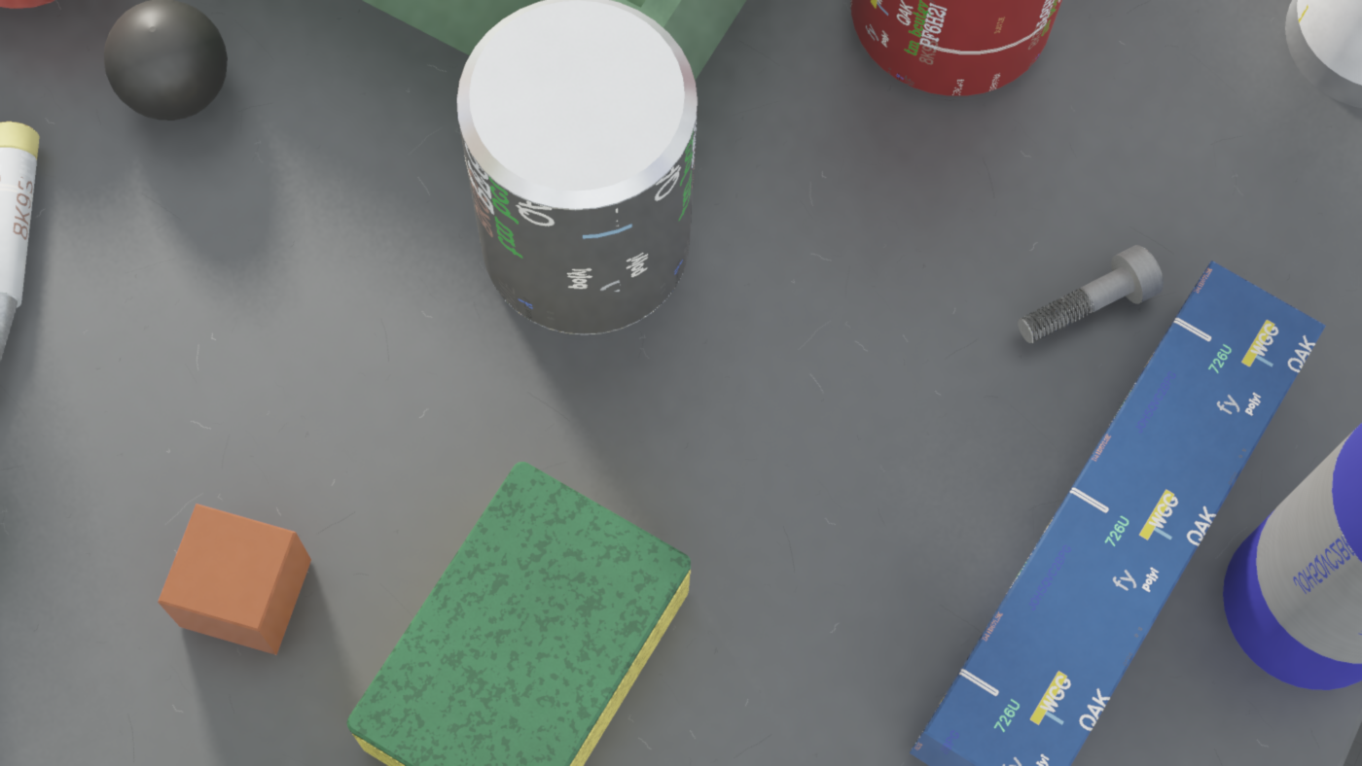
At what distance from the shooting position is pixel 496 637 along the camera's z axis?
63.5cm

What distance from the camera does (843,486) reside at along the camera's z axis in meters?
0.693

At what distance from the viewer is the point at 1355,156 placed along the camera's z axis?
74.2cm

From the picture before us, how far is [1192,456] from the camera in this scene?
2.166ft

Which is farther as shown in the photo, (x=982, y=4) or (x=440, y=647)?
(x=982, y=4)

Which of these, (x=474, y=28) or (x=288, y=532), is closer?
(x=288, y=532)

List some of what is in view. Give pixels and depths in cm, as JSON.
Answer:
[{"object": "can", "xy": [581, 161], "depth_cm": 61.3}, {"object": "box", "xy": [1124, 532], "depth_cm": 65.1}]

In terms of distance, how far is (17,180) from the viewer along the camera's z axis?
0.711 meters

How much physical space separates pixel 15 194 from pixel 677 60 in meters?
0.249

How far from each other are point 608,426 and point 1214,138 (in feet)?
0.815

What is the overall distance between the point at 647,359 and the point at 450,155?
10.7 cm

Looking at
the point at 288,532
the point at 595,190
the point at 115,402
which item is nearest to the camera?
the point at 595,190

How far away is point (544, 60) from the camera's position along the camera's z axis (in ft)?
2.049

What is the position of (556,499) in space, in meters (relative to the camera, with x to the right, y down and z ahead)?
(-0.040, 0.037, 0.651)

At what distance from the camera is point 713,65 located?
750 mm

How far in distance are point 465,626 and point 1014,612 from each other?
0.569 feet

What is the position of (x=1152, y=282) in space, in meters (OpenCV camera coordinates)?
(0.164, -0.035, 0.705)

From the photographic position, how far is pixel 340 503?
2.257 feet
